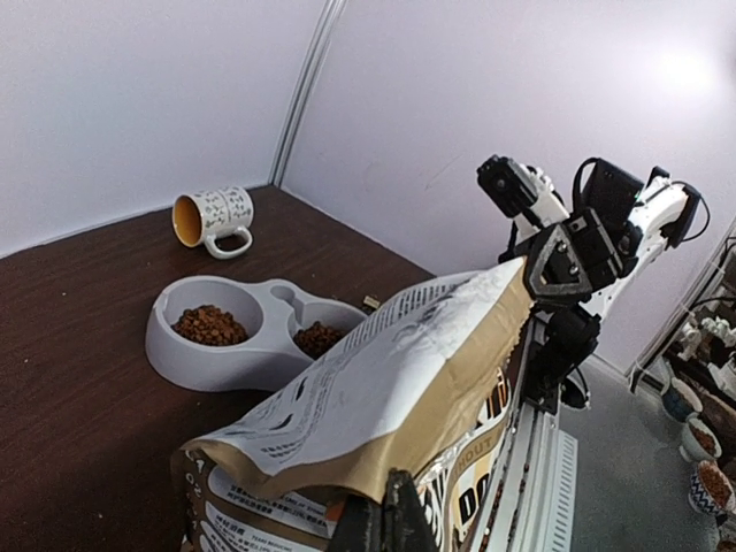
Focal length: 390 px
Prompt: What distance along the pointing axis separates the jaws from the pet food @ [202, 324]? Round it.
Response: roughly 12 in

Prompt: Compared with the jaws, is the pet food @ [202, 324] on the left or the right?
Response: left

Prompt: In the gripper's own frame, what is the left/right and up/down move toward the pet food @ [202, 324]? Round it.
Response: left 8 in, down 5 in

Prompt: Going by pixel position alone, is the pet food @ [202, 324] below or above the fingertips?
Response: above

